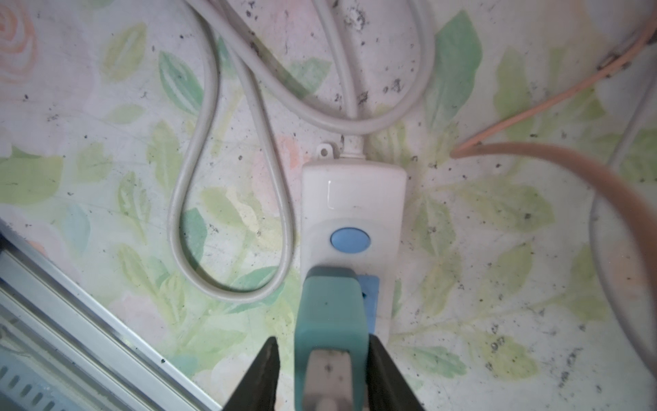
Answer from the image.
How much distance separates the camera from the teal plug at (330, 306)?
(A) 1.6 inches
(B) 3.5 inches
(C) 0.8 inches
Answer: B
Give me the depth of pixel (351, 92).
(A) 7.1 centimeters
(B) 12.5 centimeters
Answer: B
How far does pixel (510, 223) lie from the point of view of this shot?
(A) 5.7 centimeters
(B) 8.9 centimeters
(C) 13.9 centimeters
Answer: C
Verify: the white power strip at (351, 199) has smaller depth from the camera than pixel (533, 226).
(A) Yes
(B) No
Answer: A
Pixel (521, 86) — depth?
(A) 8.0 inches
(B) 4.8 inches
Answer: B
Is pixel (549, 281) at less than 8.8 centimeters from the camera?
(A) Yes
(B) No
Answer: B
